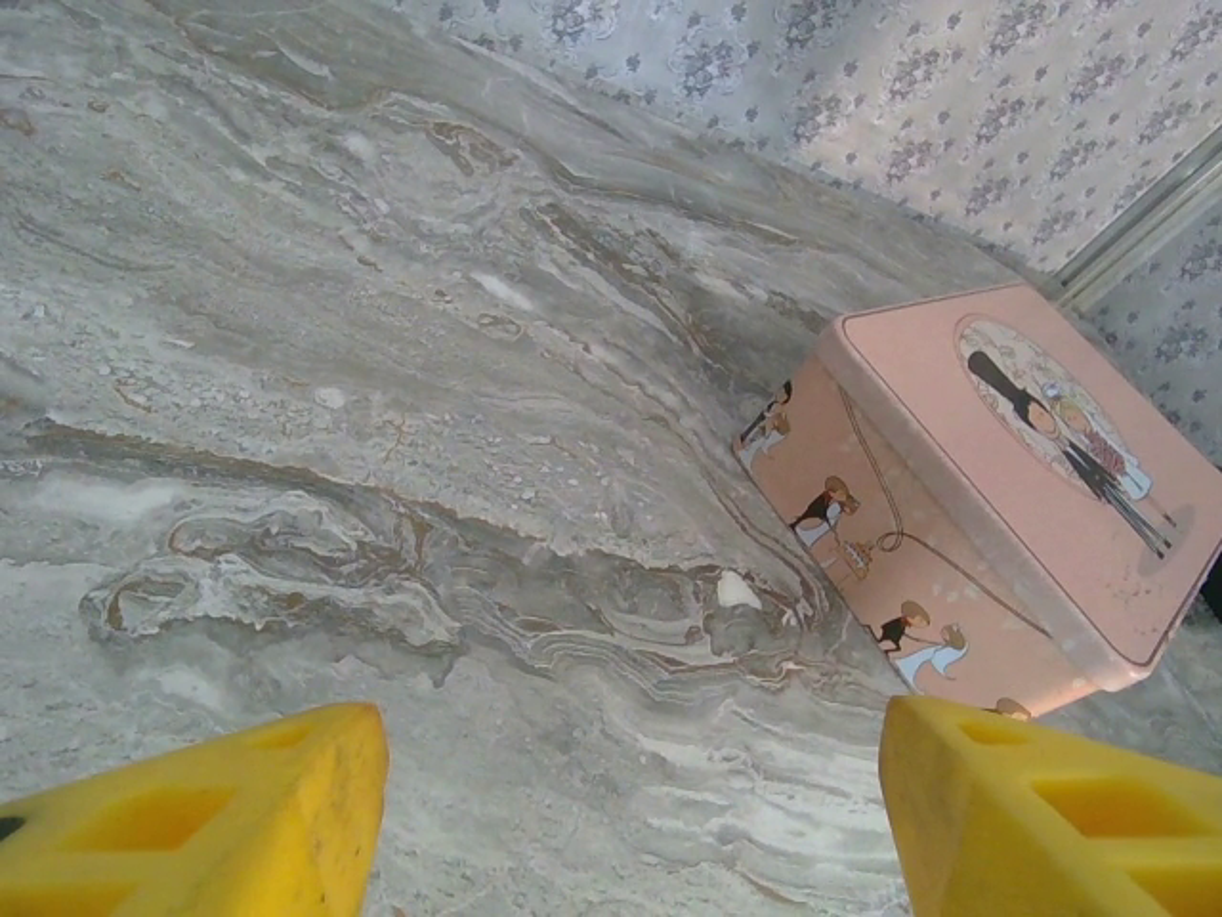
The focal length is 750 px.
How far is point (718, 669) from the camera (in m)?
0.286
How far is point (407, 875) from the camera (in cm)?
19.7
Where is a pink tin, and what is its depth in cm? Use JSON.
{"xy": [1012, 478], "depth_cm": 29.7}
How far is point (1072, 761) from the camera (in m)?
0.071
